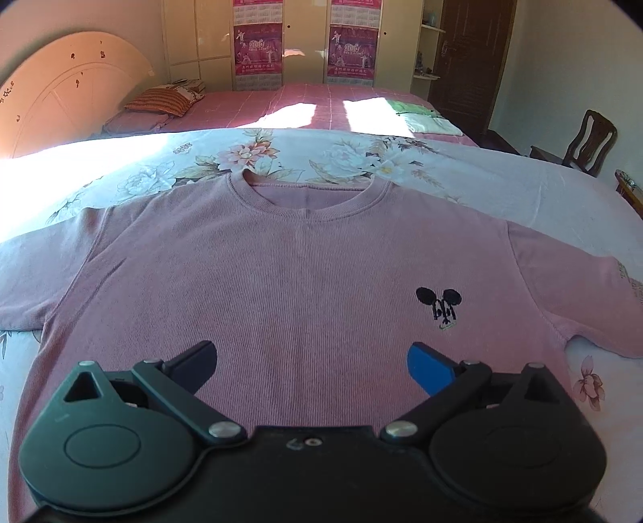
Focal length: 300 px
Operator: Estimate the distance between the camera and the pink sweater at (281, 282). Tell me briefly.
Robot: 0.257 m or so.
Operator: Relative to the camera, is the point at (455, 198) nearer than the point at (381, 338)? (Y/N)
Robot: N
Operator: From the camera's point of view, which is nearer: the point at (340, 100) or the floral bedspread at (502, 189)? Tell me briefly.
Robot: The floral bedspread at (502, 189), it seems.
Operator: Pick the farther one: the point at (516, 264) or the point at (411, 488). Answer in a sentence.
Robot: The more distant is the point at (516, 264).
Operator: Work out which of the point at (258, 357) and the point at (493, 70) is closer to the camera. Answer in a sentence.
Robot: The point at (258, 357) is closer.
